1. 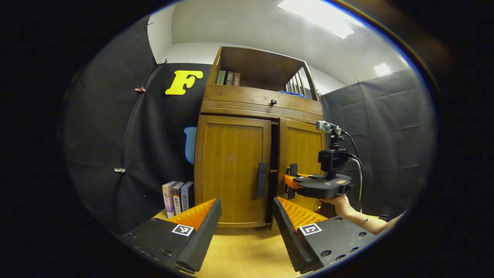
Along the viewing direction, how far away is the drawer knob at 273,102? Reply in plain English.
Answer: The drawer knob at 273,102 sits about 469 millimeters away.
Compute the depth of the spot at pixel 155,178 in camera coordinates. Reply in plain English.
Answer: Somewhere near 703 millimeters.
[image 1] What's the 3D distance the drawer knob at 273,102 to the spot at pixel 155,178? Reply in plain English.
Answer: ~948 millimeters
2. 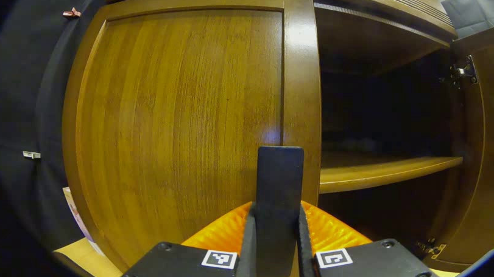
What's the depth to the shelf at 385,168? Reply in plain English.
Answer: The camera is 226 millimeters from the shelf at 385,168.
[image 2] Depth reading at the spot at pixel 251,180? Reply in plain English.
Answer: Its depth is about 144 millimeters.
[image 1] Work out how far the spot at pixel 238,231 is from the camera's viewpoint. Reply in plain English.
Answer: Its depth is about 433 millimeters.
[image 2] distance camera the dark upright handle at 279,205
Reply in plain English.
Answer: It's about 116 millimeters away.
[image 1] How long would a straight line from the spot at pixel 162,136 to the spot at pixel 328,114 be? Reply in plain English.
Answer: roughly 1714 millimeters
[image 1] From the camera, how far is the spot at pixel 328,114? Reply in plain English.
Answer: 1220 millimeters from the camera.
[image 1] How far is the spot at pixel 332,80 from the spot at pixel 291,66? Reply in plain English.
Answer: approx 2159 millimeters
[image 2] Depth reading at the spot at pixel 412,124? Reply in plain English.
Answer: 298 millimeters.
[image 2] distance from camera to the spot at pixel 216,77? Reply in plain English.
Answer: Roughly 141 millimeters.
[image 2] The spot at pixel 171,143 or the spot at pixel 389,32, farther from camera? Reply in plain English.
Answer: Looks like the spot at pixel 389,32.
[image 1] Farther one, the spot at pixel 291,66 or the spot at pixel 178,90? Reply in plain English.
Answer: The spot at pixel 178,90 is further away.
